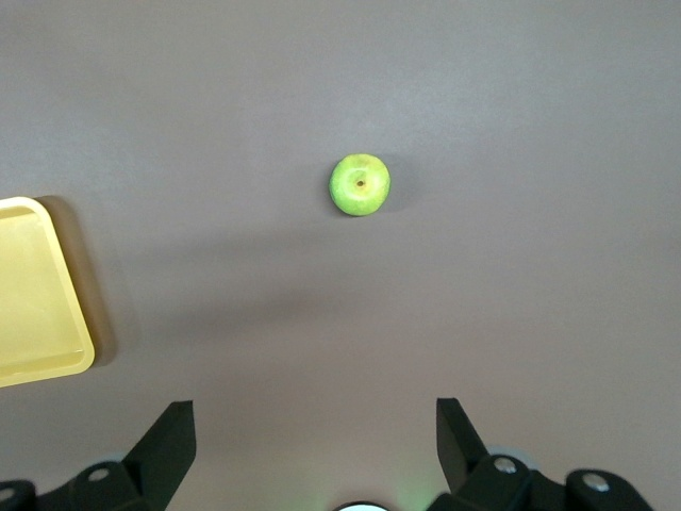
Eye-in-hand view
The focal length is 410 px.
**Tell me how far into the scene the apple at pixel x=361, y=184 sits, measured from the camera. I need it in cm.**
50.8 cm from the camera.

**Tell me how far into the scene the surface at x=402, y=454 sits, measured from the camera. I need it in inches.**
The depth is 26.2 in.

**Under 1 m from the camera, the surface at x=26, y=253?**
yep

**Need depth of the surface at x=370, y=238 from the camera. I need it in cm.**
Roughly 58.7 cm from the viewpoint.

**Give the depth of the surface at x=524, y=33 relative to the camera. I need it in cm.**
Roughly 52.4 cm.

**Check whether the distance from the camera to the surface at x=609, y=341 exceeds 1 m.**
nope

